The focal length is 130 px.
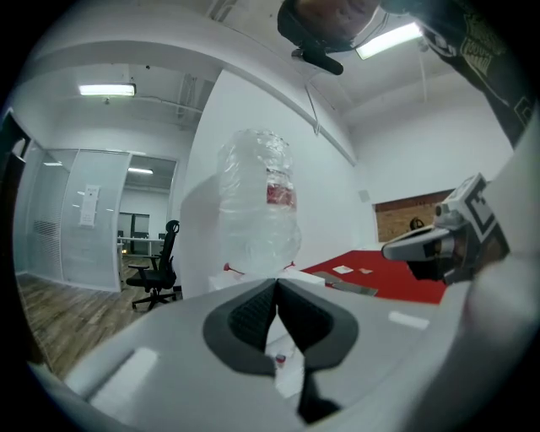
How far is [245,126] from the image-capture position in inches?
24.29

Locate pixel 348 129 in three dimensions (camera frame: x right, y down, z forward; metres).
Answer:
(1.474, -1.682, 1.977)

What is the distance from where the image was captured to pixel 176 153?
1.800m

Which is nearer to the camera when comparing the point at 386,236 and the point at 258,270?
the point at 258,270

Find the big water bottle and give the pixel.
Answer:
(258, 212)

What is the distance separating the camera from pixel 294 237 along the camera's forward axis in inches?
13.85

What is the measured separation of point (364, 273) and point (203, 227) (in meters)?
0.800

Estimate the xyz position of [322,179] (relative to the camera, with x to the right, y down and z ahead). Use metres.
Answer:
(0.445, -0.323, 1.052)

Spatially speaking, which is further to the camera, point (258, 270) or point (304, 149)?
point (304, 149)

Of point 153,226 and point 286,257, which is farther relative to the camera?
point 153,226

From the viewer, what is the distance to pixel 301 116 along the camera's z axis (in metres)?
1.022

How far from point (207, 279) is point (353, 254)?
48.62 inches

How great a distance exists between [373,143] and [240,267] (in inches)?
105.37

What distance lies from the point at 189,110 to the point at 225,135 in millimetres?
1958

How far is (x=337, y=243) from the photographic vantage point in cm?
107.8

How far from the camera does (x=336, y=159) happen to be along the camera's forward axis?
1356 mm

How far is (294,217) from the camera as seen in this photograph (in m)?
0.364

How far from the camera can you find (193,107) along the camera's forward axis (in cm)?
134.3
